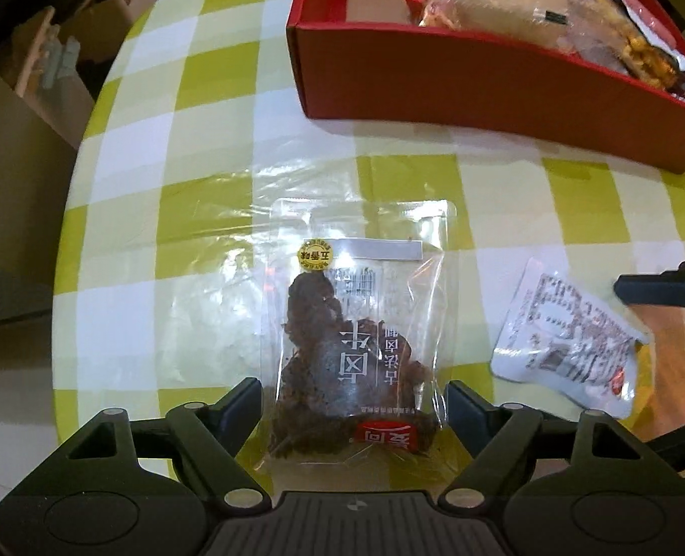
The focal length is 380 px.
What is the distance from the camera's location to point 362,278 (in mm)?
167

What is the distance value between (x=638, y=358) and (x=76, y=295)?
1.078 feet

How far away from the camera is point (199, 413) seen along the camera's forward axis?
9.8 centimetres

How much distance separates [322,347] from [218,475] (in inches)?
3.58

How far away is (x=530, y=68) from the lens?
0.476 feet

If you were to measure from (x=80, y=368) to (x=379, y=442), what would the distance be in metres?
0.170

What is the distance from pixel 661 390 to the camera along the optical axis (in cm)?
15.8

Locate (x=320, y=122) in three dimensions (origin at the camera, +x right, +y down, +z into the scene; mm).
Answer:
(-13, -90, 204)

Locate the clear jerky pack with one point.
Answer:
(352,333)

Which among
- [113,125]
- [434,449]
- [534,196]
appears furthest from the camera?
[113,125]

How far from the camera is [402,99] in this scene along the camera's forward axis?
0.182 metres

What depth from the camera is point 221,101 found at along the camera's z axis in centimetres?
21.2

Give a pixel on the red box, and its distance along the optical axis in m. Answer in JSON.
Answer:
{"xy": [508, 87], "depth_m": 0.162}

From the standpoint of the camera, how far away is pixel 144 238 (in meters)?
0.190

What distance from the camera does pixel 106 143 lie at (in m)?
0.210

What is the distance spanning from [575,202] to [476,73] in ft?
0.315

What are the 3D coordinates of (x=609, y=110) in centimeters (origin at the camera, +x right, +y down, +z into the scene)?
(15.0, -9.9, 15.8)

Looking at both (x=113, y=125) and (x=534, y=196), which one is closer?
(x=534, y=196)

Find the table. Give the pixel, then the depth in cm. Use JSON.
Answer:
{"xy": [196, 173], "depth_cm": 19.9}

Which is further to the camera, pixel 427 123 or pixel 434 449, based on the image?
pixel 427 123
